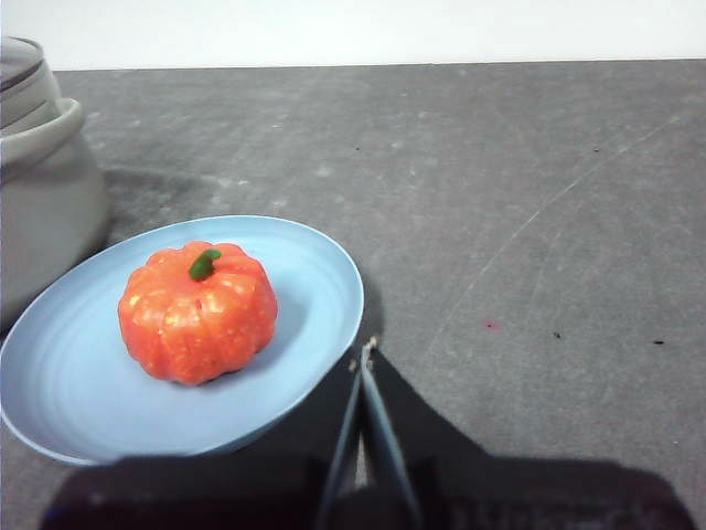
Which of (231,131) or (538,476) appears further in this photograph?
(231,131)

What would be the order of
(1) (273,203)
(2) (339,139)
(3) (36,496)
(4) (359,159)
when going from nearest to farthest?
1. (3) (36,496)
2. (1) (273,203)
3. (4) (359,159)
4. (2) (339,139)

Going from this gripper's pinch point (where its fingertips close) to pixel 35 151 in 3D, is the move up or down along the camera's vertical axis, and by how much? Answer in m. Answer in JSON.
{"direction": "up", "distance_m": 0.085}

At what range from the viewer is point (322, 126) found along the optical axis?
55.7cm

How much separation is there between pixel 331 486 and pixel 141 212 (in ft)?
1.32

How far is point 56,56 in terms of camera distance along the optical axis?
824mm

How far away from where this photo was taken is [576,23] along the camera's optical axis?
2.148 feet

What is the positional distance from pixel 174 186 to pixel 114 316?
18.3 centimetres

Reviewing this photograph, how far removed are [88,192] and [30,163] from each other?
6.1 centimetres

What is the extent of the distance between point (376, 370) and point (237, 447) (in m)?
0.14

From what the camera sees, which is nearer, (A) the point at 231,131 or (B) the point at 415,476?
(B) the point at 415,476

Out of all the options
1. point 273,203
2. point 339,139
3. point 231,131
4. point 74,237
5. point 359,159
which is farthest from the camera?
point 231,131

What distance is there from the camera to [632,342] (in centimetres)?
27.5

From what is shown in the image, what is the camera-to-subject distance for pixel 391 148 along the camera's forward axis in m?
0.50

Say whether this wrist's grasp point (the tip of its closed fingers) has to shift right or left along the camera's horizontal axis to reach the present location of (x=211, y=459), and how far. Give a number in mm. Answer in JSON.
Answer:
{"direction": "left", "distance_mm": 17}

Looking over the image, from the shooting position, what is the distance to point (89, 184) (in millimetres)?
331

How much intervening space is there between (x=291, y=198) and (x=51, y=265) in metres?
0.19

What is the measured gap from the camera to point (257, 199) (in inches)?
17.10

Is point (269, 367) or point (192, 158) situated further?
point (192, 158)

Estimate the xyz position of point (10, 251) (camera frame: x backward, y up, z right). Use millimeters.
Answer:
(-283, 7, -199)

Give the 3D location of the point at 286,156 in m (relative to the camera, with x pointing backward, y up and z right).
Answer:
(-0.502, 0.108, -0.076)

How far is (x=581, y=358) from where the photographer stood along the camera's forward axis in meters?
0.27

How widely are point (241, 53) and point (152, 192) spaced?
1.320 feet

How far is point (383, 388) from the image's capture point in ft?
0.34

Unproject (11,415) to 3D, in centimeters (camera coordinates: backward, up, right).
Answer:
(-23.5, -7.2, -16.6)

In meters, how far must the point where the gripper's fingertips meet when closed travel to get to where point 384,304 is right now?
0.18

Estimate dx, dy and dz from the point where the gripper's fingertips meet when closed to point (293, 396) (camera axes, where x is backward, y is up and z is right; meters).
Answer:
(-0.124, -0.043, -0.035)
